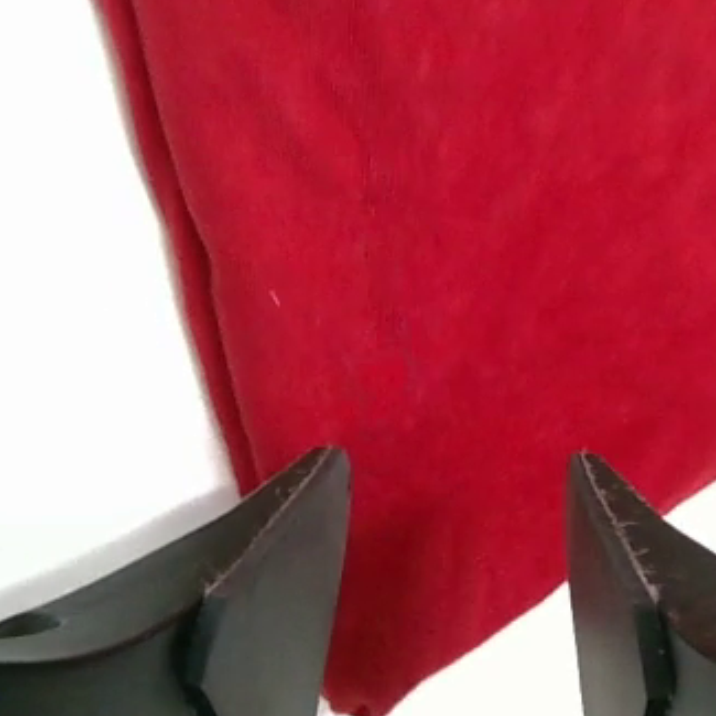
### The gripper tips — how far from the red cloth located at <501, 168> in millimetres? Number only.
88

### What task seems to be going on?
Probably picking up or folding a cloth.

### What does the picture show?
A red cloth lies on a white surface, with the two dark jaws of a gripper reaching in from the bottom of the view.

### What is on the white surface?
A red cloth is on the white surface.

